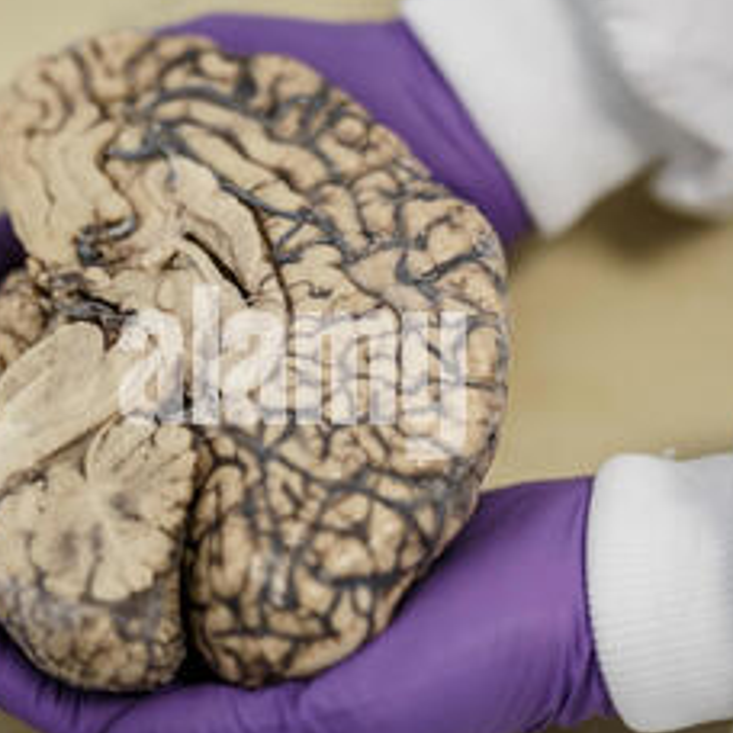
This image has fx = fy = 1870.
**Question:** Quick one: depth of the white cuff of sleeve seen at (679,593)? No need to be exact.
**Answer:** It's about 504 millimetres away.

